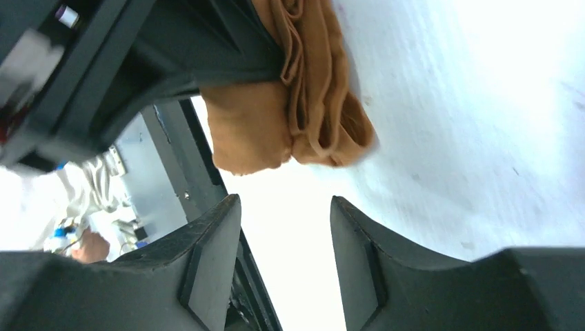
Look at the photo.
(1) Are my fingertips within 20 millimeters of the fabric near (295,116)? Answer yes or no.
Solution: no
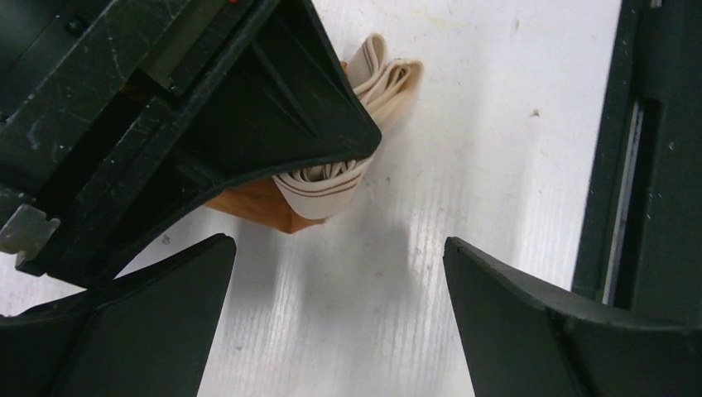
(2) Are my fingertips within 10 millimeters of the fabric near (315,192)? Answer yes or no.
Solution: no
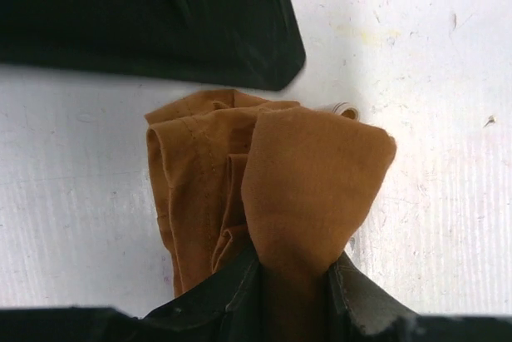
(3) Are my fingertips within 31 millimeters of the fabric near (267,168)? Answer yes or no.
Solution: no
